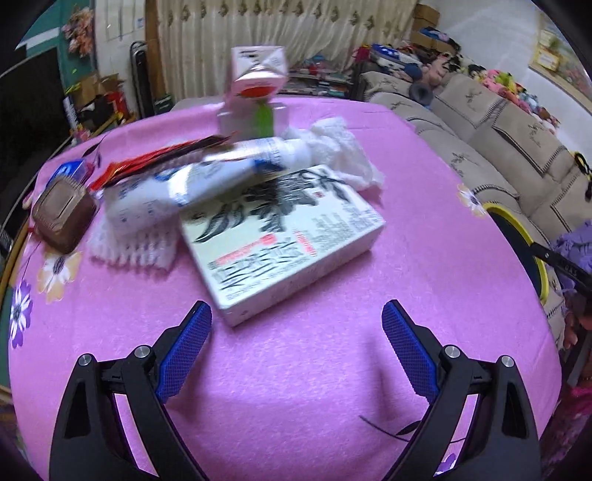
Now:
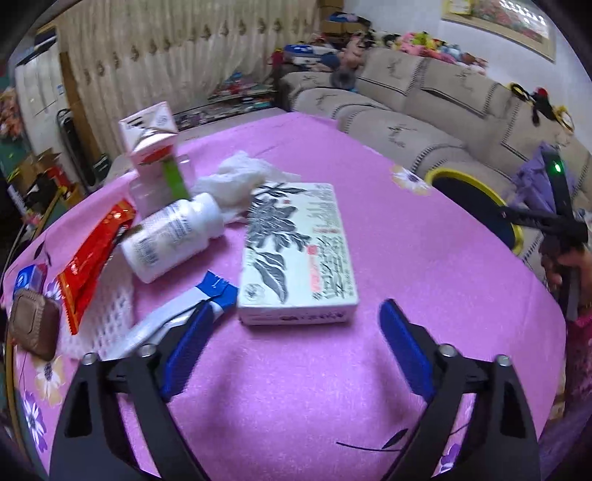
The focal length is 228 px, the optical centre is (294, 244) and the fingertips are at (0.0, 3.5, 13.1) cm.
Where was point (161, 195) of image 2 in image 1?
[243, 131]
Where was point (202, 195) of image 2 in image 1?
[297, 140]
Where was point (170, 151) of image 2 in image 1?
[270, 93]
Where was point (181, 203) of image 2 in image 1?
[276, 140]
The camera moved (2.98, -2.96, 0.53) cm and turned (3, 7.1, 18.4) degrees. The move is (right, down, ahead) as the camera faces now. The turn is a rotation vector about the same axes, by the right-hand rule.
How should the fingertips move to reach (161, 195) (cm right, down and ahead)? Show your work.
Match in image 1: (243, 131)
Lens distortion: too large to triangulate
Depth ≈ 19.8 cm
Right of the camera ≈ -13.4 cm
Down from the camera ≈ -4.9 cm
Offset = (right, down, depth) − fingertips = (-13.4, -4.9, 19.8) − (0.0, 3.5, 13.1) = (-13.4, -8.4, 6.7) cm
Between the fingers? no
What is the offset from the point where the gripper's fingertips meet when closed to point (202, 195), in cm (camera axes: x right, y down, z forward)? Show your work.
Match in image 1: (297, 140)
Lens distortion: too large to triangulate
Depth ≈ 16.2 cm
Right of the camera ≈ -7.0 cm
Down from the camera ≈ -3.7 cm
Offset = (right, down, depth) − fingertips = (-7.0, -3.7, 16.2) − (0.0, 3.5, 13.1) = (-7.0, -7.2, 3.1) cm
Between the fingers? no
